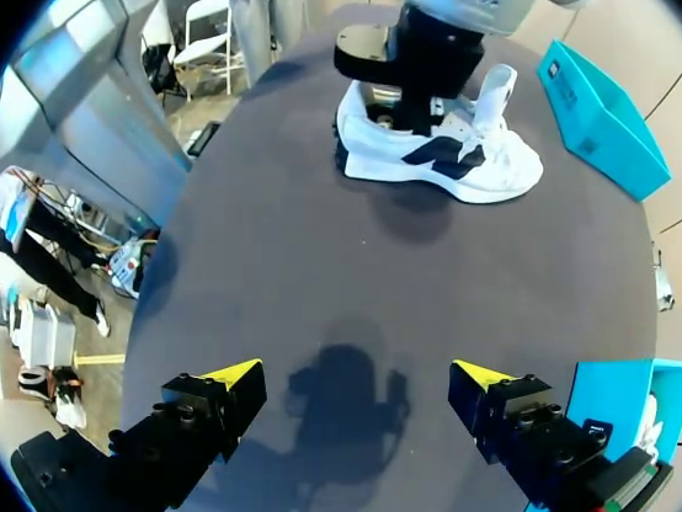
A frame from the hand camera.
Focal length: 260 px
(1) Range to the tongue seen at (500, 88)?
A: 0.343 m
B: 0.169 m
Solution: B
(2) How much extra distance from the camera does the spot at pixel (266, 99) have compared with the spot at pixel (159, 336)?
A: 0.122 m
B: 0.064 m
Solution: A
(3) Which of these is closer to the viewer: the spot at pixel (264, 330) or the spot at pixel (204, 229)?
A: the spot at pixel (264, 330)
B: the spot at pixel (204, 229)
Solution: A
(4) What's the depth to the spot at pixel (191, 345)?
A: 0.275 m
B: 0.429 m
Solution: A
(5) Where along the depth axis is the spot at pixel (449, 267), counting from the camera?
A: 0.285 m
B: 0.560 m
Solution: A
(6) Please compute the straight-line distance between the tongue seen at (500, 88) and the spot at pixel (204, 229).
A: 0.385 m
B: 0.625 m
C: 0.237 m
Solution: A
